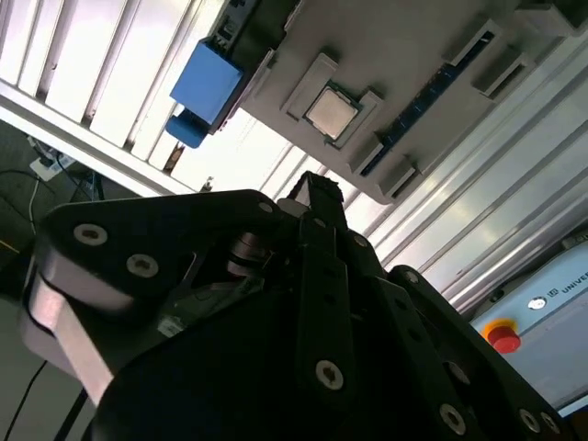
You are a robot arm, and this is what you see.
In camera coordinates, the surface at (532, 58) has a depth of 0.28 m.
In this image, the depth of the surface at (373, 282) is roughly 0.10 m.
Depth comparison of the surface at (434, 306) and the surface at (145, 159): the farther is the surface at (145, 159).
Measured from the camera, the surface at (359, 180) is 0.34 m away.
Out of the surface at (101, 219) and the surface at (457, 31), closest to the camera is the surface at (101, 219).
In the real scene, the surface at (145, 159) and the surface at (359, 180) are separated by 0.20 m, point to point.
